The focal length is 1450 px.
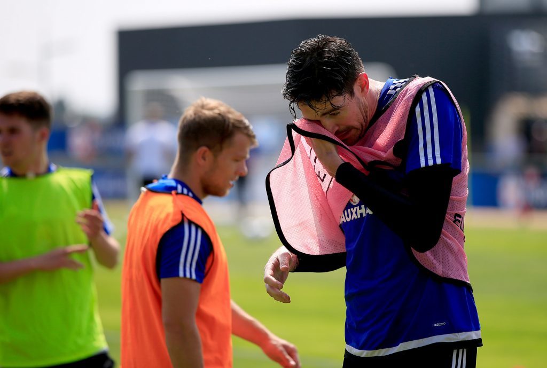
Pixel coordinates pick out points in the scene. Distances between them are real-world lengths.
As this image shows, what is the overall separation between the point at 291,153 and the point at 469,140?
53108 millimetres

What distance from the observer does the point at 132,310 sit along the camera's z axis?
595 cm

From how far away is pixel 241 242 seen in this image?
32969mm

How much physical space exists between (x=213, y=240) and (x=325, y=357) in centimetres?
819

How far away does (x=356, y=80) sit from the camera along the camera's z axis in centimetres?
509

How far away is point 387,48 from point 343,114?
58.1 meters

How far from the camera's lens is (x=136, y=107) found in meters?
43.8

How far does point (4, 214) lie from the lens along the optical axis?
26.3 ft

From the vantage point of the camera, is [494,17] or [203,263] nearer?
[203,263]

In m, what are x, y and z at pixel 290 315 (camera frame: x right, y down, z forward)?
(0.21, 1.63, 17.97)

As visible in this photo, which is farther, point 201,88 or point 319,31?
point 319,31

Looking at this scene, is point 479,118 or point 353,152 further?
point 479,118

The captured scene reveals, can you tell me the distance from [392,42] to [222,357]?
57.4m

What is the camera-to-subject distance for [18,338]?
7816 mm

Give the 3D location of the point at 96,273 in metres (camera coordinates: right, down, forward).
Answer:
(-3.12, 1.58, 25.62)

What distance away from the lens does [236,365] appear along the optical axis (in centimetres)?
1341

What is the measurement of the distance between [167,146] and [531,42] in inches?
1105

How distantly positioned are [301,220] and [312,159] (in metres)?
0.26

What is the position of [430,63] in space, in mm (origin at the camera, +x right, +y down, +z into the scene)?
(6447, -4925, 59469)

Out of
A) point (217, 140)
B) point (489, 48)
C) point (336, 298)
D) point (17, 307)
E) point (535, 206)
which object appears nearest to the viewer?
point (217, 140)

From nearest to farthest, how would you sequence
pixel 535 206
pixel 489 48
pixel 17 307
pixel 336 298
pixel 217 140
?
pixel 217 140 < pixel 17 307 < pixel 336 298 < pixel 535 206 < pixel 489 48

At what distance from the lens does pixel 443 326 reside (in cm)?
511

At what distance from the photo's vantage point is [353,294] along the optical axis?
219 inches
